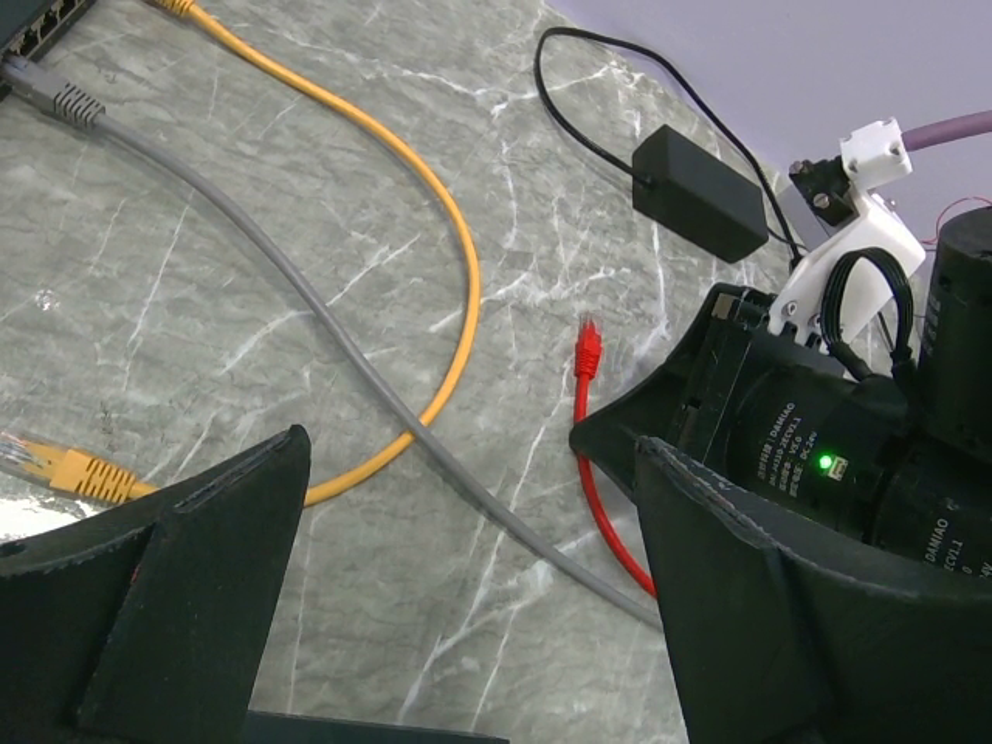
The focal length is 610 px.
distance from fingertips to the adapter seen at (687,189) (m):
0.340
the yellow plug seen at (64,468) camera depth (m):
0.200
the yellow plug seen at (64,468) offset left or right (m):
left 0.138
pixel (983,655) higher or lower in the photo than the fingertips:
lower
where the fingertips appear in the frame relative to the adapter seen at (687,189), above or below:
below
